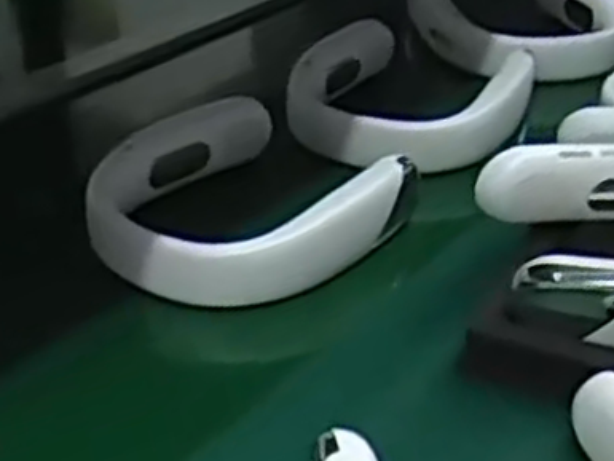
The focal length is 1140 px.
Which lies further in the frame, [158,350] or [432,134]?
[432,134]

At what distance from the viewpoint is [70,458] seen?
1.983 ft

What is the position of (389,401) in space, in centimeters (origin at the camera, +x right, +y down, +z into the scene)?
(4.5, 9.3, 62.1)

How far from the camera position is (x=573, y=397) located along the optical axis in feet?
1.880

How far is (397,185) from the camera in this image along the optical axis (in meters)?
0.772

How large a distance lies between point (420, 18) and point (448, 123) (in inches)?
10.64

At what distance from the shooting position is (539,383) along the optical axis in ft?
1.980

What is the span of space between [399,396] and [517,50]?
17.49 inches

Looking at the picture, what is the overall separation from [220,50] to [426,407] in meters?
2.008

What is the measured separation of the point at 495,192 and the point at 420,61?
52.1 cm

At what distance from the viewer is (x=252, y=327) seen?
725mm

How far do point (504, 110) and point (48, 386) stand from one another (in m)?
0.453

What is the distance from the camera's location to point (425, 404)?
616 millimetres

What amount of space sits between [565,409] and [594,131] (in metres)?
0.254

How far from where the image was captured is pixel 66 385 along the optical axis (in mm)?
660

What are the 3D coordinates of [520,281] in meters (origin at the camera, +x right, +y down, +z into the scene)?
(0.118, 0.028, 0.625)

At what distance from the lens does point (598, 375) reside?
1.843 ft

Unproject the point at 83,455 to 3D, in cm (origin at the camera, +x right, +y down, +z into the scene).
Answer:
(-11.9, 12.0, 61.0)

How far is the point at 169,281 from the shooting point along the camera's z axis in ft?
2.339
